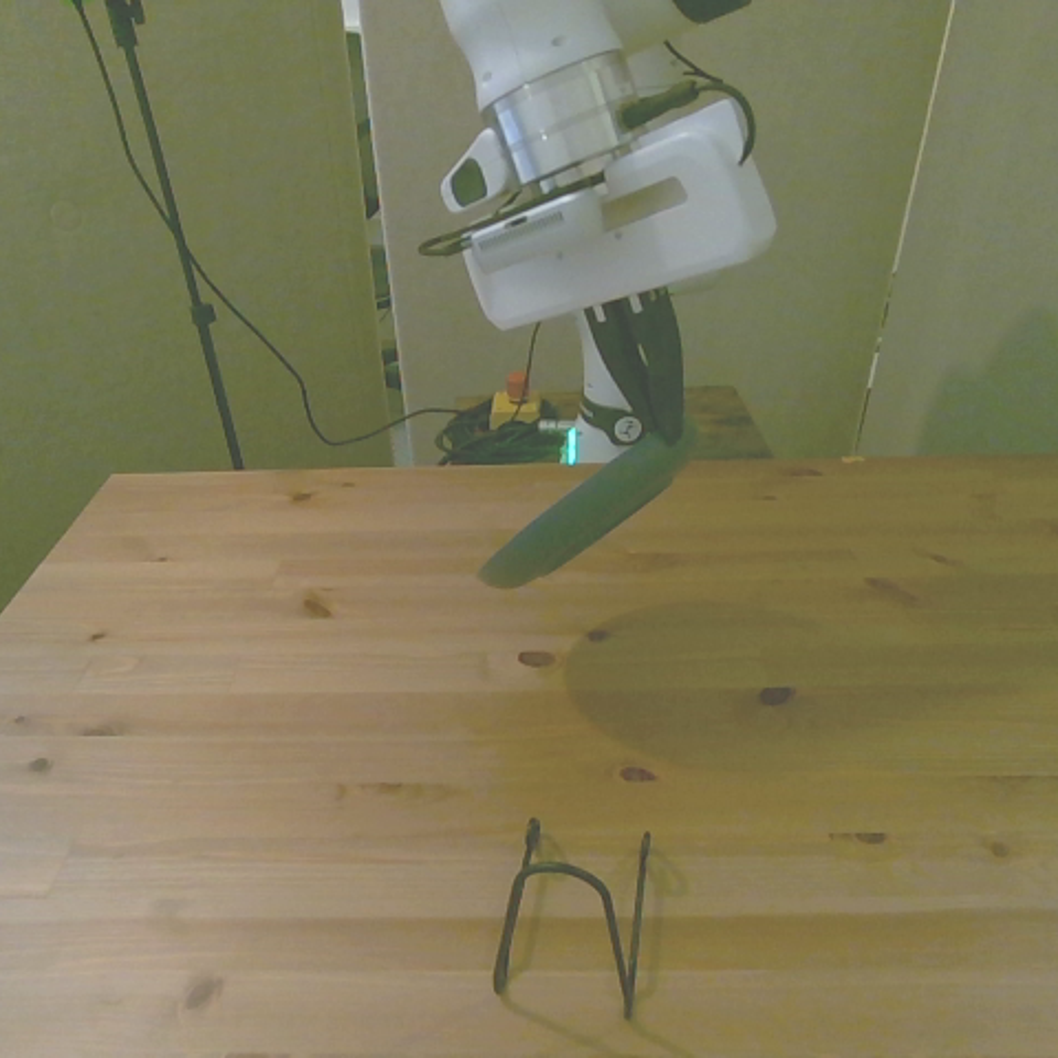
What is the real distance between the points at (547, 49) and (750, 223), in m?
0.139
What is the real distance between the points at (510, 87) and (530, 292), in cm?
12.3
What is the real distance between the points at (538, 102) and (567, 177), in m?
0.042
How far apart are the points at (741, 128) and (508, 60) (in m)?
0.128
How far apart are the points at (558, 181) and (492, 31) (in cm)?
8.2
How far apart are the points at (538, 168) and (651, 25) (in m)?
0.130
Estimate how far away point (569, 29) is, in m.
0.444
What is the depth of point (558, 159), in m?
0.463
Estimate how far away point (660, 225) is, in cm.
46.8
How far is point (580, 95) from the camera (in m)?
0.451
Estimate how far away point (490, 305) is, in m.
0.573
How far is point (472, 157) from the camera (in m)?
0.505
